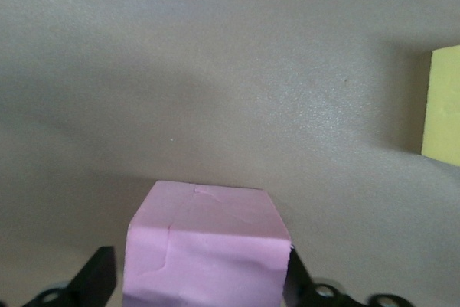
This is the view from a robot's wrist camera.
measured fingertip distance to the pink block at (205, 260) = 6 cm
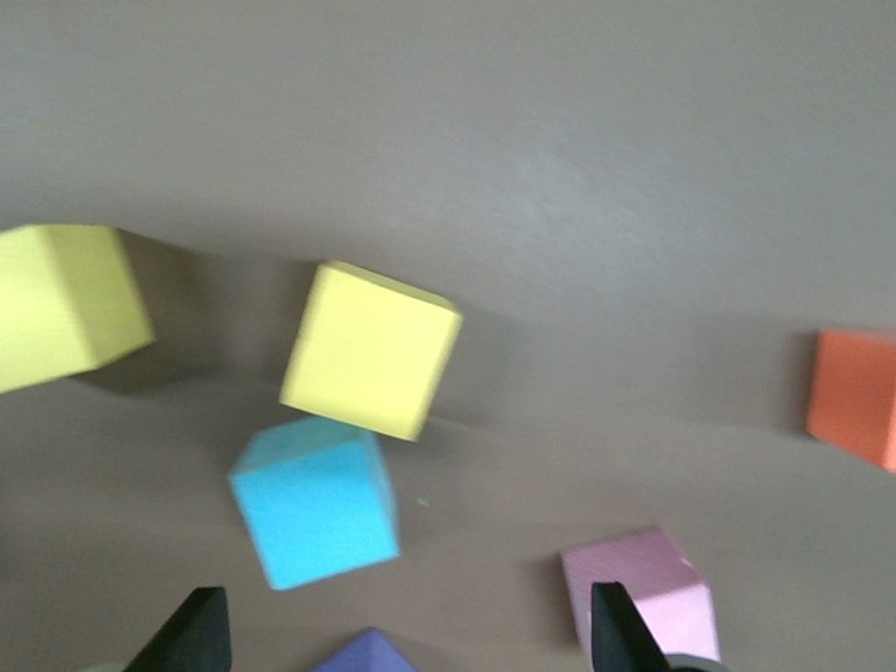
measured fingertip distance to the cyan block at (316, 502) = 12 cm
